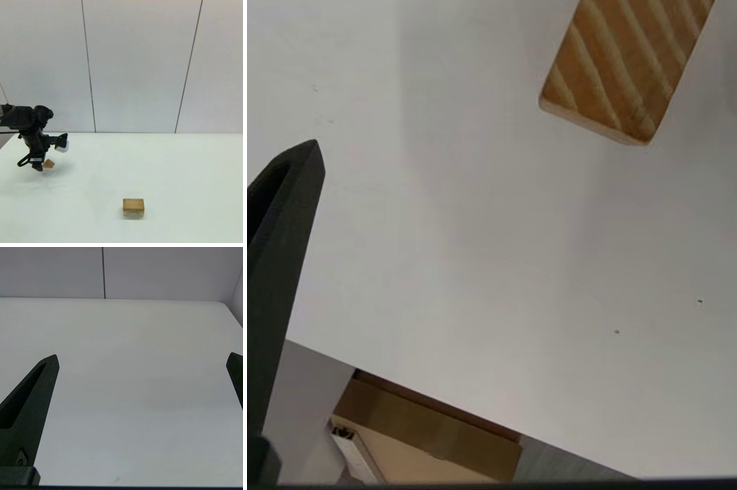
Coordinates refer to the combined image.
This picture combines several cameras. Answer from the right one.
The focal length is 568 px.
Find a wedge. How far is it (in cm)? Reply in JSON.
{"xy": [628, 43], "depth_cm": 11.6}
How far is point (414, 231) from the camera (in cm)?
21.7
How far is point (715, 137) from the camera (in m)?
0.141
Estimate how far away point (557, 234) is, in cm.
18.9
